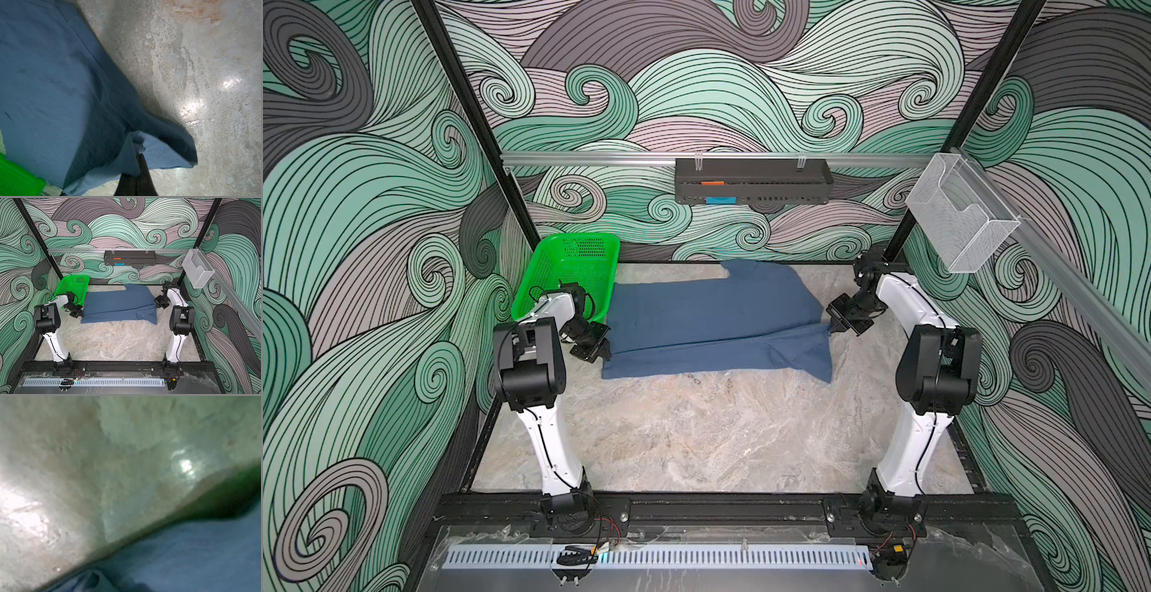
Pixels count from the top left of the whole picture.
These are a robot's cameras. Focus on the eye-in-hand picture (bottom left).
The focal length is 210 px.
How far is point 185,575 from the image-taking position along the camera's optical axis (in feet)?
0.349

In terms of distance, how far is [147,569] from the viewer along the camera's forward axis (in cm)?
9.6

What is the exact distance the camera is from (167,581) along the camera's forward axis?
0.348ft

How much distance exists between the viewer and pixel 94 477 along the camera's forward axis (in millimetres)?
64

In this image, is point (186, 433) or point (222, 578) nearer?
point (186, 433)

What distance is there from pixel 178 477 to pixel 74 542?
43 mm

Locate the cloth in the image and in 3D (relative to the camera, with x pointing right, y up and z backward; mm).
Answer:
(257, 564), at (60, -32, -114)

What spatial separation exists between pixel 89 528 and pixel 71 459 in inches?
1.09

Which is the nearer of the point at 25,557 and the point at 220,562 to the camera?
the point at 25,557

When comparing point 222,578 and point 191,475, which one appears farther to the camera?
point 222,578

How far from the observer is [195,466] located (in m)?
0.071

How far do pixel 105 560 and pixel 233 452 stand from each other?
0.190ft

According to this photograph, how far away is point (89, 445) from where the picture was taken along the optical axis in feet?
0.189

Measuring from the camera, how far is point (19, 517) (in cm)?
6.6

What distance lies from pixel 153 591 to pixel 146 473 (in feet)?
0.218

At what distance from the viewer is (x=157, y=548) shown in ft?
0.291

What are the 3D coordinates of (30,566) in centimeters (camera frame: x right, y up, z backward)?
(-4.1, -2.8, -8.2)

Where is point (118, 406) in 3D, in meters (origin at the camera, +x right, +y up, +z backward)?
(-0.003, 0.020, -0.053)
